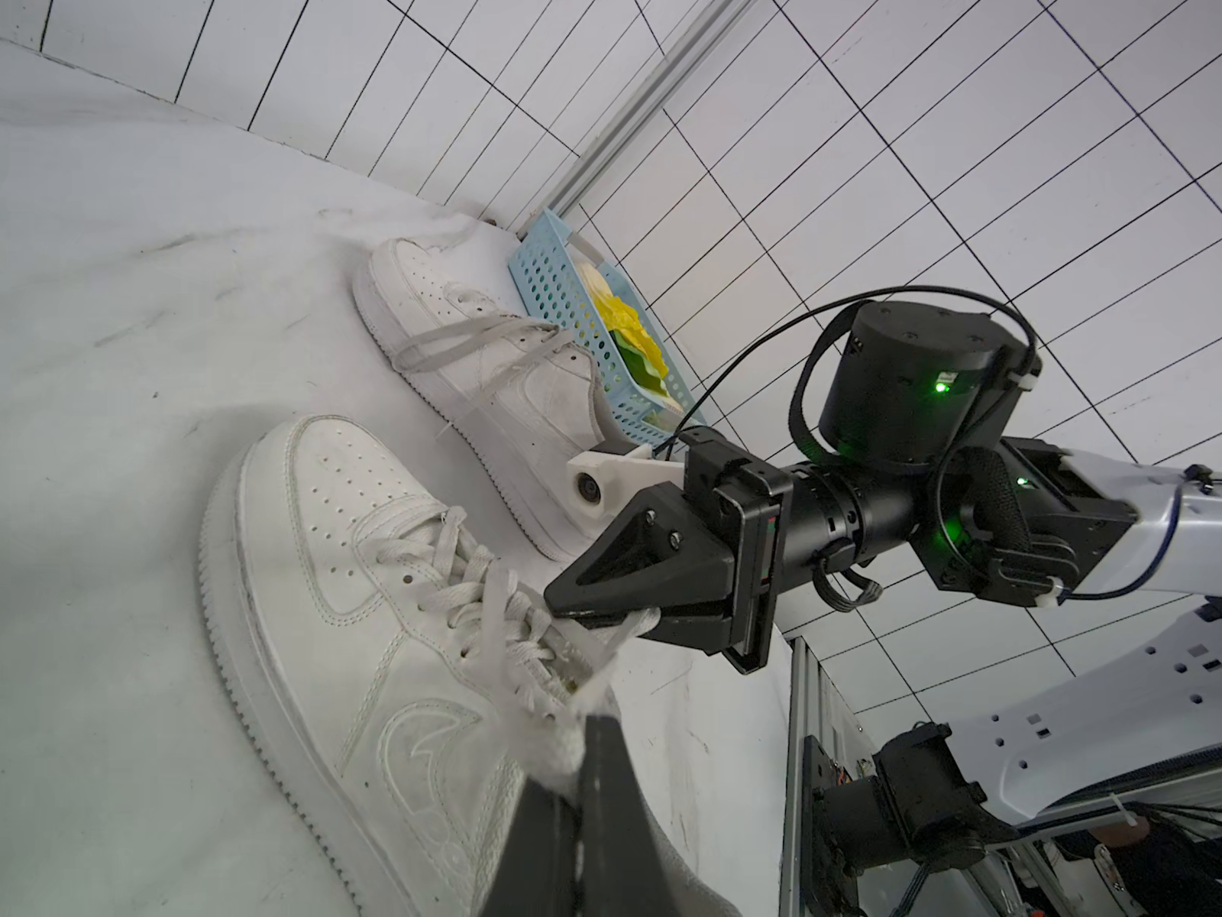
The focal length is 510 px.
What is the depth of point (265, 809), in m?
0.19
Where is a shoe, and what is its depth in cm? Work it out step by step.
Location: (501, 371)
Endpoints: (449, 424), (566, 331)
Apparent span = √((566 − 449)² + (424 − 331)²) = 149 px
Real span ≈ 10.7 cm
Distance from the camera = focal length × real span ÷ apparent span = 510 × 10.7 ÷ 149 = 36.6 cm
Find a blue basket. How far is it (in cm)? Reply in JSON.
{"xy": [547, 278], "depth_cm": 60.4}
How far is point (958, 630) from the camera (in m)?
0.65
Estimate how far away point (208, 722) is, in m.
0.19
